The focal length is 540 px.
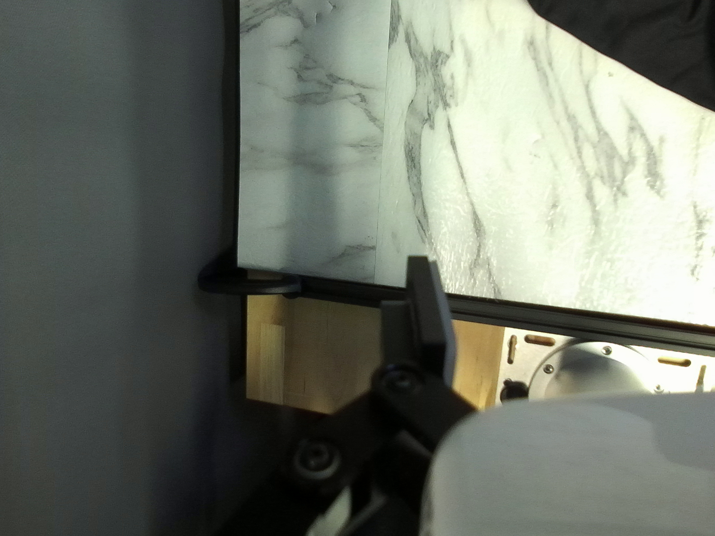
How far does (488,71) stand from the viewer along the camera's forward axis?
1.606 feet

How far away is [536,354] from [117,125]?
434mm

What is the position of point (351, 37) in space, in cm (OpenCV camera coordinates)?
(-0.5, -22.1, 51.9)

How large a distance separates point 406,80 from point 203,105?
0.20m

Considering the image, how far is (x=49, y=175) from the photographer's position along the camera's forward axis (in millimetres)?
390

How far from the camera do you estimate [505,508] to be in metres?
0.06

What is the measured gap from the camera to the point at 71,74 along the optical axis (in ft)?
1.30

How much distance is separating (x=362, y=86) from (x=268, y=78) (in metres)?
0.10

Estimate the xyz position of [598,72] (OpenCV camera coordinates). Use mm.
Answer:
(208, -169, 464)

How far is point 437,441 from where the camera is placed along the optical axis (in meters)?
0.09

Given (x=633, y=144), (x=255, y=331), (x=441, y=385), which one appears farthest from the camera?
(x=255, y=331)

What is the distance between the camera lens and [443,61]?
49.9 cm

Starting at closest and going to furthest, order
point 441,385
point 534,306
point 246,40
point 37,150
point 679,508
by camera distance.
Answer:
point 679,508 < point 441,385 < point 37,150 < point 534,306 < point 246,40

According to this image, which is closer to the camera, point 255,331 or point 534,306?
point 534,306

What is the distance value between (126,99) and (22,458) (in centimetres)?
29.3

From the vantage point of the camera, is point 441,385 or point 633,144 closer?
point 441,385

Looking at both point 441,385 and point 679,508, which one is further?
point 441,385

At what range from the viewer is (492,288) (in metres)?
0.52

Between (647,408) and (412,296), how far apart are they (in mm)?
56

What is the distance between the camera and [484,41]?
486 mm

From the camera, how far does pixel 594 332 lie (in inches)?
19.79

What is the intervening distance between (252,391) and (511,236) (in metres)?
0.35

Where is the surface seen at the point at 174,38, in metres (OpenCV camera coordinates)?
(-0.166, -0.208, 0.494)
